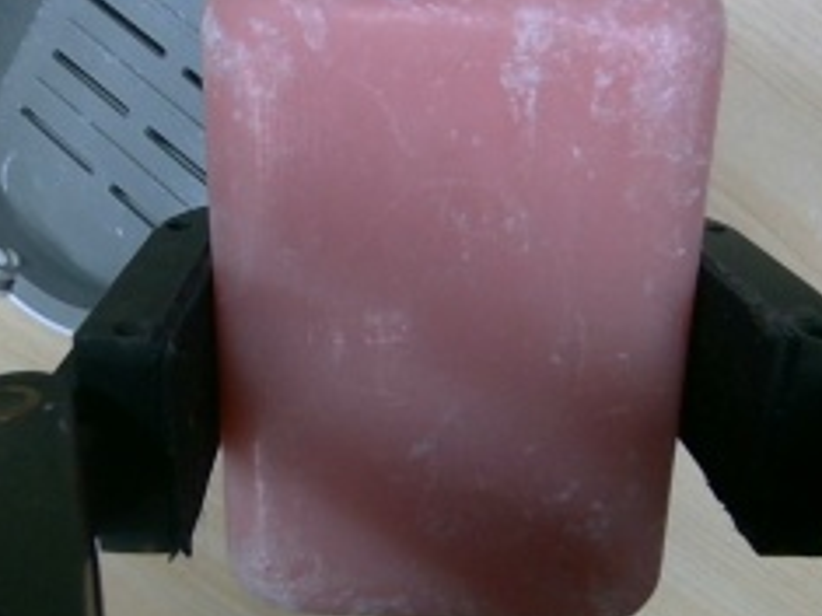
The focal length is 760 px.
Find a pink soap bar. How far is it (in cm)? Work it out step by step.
Location: (463, 99)
Endpoints: (218, 290), (690, 290)
Apparent span = 690 − 218 = 472 px
Physical span ≈ 4.9 cm
Depth = focal length × physical span ÷ apparent span = 760 × 4.9 ÷ 472 = 7.9 cm
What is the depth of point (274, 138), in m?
0.074
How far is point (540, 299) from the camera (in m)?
0.077
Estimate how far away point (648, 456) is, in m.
0.081
